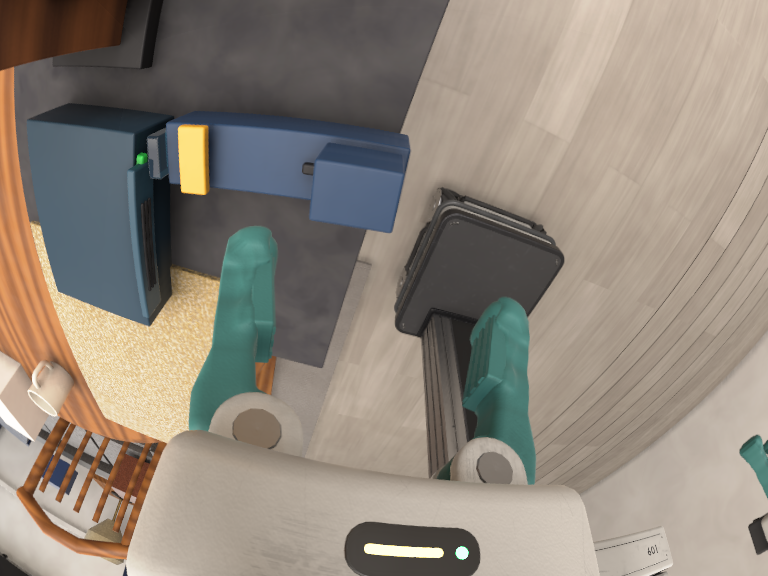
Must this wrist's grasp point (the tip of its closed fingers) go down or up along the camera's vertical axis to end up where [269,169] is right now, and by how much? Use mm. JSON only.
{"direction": "up", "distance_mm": 82}

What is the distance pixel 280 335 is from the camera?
39.3cm

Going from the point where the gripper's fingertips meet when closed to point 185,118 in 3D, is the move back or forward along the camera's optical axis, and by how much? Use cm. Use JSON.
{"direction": "forward", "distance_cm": 9.6}

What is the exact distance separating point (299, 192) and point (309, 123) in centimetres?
5.3

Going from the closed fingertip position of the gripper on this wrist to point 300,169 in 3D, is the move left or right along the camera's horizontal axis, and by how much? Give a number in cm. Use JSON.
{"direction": "left", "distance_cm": 5.7}

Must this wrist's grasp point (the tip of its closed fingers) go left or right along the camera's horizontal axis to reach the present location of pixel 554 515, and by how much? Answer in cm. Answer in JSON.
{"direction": "right", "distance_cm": 2.9}

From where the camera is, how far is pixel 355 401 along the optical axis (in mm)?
1788

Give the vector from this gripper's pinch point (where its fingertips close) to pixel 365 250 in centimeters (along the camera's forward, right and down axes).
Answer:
(112.2, -6.4, -13.0)

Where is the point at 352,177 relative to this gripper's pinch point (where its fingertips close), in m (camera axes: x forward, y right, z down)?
(0.073, -0.017, -0.062)

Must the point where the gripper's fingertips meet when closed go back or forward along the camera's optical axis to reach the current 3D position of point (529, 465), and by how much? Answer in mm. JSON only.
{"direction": "back", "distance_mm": 50}

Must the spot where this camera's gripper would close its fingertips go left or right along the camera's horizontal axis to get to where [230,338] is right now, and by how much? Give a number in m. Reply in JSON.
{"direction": "left", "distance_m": 0.035}

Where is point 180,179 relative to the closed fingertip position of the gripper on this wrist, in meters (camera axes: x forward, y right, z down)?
(0.100, -0.147, -0.078)

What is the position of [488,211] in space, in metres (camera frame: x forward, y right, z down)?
(1.022, 0.311, -0.228)

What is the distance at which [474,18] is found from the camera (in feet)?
2.537

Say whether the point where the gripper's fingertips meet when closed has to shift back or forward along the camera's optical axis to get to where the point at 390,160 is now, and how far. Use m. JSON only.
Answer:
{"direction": "forward", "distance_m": 0.087}

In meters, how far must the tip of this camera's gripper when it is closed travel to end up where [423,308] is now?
0.961

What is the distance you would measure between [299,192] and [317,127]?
48 mm

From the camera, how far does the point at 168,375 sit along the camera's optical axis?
0.448 m

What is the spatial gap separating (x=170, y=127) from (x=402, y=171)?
6.81 inches

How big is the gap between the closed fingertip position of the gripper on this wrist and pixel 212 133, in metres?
0.185
